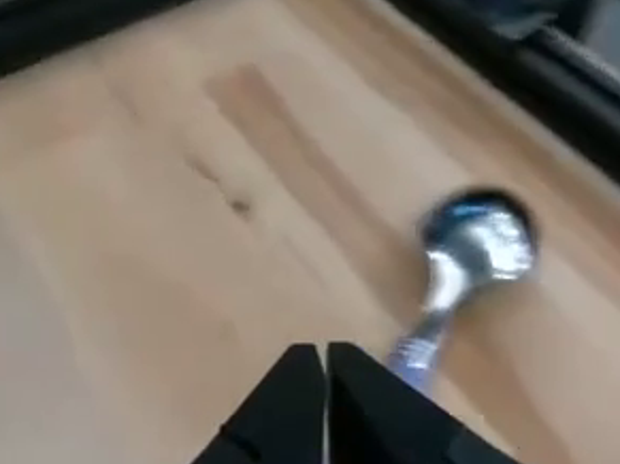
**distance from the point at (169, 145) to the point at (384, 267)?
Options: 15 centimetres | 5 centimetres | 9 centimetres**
9 centimetres

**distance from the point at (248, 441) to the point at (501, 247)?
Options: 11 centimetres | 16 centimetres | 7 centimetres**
16 centimetres

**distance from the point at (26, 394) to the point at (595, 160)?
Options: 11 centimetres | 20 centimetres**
20 centimetres

